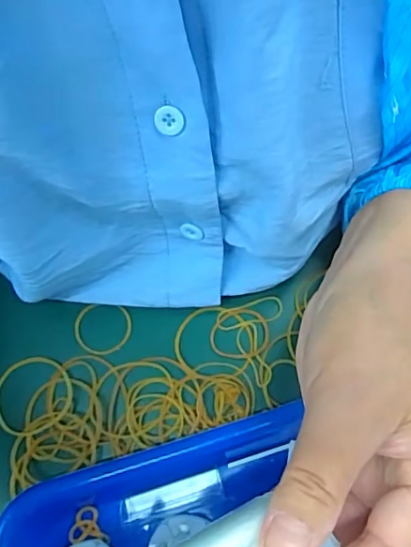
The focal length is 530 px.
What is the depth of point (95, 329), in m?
0.32
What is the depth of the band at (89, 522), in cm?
28.5
